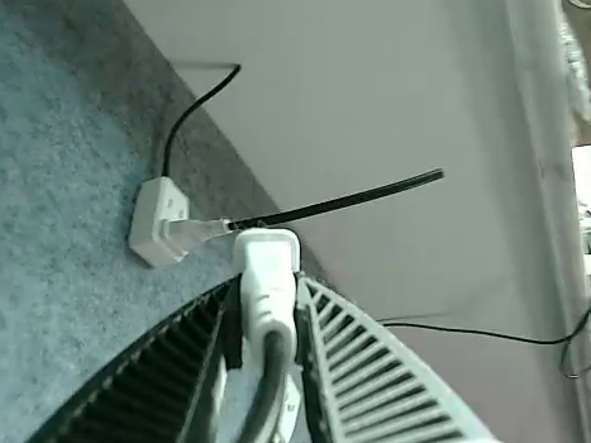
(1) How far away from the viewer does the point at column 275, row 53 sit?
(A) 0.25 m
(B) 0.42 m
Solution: (B) 0.42 m
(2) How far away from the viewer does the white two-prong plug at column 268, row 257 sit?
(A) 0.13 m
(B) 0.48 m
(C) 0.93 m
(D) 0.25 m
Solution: (A) 0.13 m
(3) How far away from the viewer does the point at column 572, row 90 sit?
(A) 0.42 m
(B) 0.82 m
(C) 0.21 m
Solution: (A) 0.42 m
